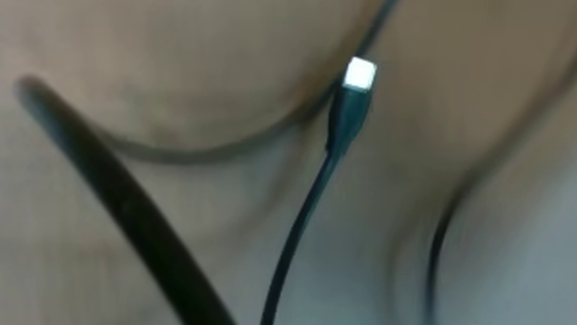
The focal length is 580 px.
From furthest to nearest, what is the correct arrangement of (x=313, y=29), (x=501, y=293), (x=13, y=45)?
(x=501, y=293) > (x=313, y=29) > (x=13, y=45)

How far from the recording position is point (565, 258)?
243mm

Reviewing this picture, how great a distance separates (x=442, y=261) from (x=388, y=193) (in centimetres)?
3.9

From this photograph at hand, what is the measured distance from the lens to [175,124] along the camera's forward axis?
15.7 cm

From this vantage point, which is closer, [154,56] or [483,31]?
[154,56]

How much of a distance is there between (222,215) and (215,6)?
5.7cm

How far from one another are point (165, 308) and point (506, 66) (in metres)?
0.144

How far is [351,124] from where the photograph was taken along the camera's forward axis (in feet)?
0.593

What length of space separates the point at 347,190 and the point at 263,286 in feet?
0.131

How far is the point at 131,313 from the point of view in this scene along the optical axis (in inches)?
6.30

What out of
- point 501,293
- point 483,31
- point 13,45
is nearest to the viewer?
point 13,45

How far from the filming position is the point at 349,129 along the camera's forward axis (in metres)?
0.181

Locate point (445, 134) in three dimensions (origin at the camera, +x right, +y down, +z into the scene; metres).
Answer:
(0.056, -0.010, 0.200)

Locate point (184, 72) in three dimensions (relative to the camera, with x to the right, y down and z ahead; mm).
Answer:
(-26, -23, 156)

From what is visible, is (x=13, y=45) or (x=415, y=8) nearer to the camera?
(x=13, y=45)

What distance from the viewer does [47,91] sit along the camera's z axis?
143mm

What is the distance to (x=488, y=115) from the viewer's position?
0.208m

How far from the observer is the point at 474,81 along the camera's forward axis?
0.202 m

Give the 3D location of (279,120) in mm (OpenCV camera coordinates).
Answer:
(-2, -12, 170)

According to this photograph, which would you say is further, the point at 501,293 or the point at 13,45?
the point at 501,293

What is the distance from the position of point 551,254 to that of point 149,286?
169mm

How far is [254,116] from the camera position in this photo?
0.167 metres

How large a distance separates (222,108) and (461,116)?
89 millimetres
